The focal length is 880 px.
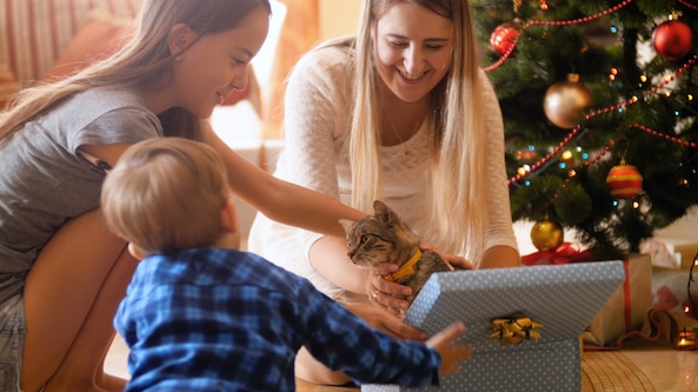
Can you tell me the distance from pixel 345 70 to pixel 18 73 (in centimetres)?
150

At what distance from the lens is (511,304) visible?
1477 millimetres

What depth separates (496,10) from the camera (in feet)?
8.29

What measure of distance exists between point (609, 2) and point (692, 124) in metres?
0.41

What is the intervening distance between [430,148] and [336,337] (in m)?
1.03

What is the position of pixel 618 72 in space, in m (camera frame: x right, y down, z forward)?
(0.77, -0.35, 2.51)

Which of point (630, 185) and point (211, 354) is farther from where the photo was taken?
point (630, 185)

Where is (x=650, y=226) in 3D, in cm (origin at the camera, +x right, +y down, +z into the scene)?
(88, 9, 257)

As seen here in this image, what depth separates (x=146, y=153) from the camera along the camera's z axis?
114cm

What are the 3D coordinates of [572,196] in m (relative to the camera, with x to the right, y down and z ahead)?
(0.60, 0.00, 2.36)

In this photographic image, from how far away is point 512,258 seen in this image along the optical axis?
1.98 m

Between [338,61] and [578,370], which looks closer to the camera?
[578,370]

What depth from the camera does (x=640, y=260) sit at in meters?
2.37

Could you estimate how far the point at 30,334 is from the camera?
1527 millimetres

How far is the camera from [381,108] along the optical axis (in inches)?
83.4

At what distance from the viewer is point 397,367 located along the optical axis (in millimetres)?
1204

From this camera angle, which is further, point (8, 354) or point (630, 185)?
point (630, 185)

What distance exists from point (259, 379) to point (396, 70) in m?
0.99

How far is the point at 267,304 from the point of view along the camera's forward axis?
1148 mm

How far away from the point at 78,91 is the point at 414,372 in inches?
31.4

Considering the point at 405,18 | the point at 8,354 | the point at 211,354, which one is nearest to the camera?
the point at 211,354

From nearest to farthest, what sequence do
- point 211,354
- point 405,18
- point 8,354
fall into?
point 211,354 < point 8,354 < point 405,18

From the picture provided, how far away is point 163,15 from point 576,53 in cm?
129
